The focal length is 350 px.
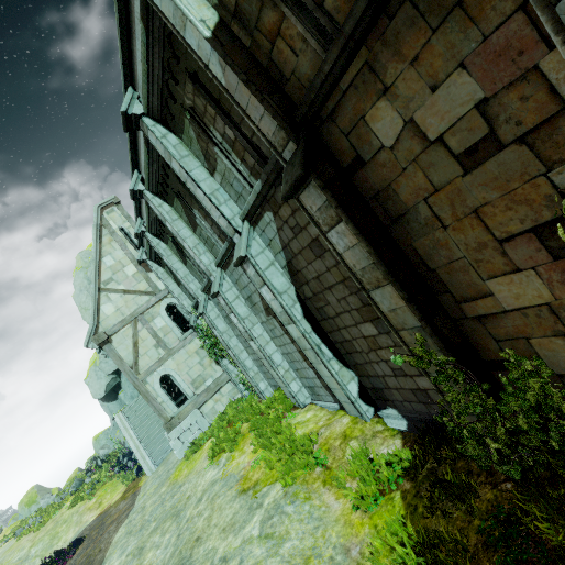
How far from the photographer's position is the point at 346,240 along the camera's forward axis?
5.37 m

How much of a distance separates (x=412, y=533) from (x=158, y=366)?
50.7 ft

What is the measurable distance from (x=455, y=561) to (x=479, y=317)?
303cm

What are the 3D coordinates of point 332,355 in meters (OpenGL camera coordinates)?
(1.15, -1.74, -8.47)

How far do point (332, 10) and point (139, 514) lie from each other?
60.0 feet

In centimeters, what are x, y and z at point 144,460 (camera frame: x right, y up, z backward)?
(-831, -1062, -2053)

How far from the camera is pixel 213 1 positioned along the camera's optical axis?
5331 millimetres

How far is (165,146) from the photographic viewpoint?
8472 millimetres

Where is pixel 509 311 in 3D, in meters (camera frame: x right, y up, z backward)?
(2.81, -0.36, -4.60)

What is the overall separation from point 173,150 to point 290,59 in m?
4.45

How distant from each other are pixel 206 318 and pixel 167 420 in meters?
6.28

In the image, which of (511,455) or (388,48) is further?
(511,455)

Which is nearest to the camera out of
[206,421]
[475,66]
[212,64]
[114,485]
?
[475,66]

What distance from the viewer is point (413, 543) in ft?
16.1

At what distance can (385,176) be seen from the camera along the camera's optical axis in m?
4.91

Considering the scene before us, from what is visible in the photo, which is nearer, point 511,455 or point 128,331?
point 511,455

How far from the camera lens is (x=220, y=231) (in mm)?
10281

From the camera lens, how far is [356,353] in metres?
7.99

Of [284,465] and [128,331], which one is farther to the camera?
[128,331]

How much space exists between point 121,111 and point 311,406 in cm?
1001

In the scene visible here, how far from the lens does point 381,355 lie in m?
7.26

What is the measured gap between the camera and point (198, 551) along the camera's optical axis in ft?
26.4

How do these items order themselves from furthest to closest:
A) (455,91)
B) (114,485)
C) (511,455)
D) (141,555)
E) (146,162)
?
(114,485), (141,555), (146,162), (511,455), (455,91)
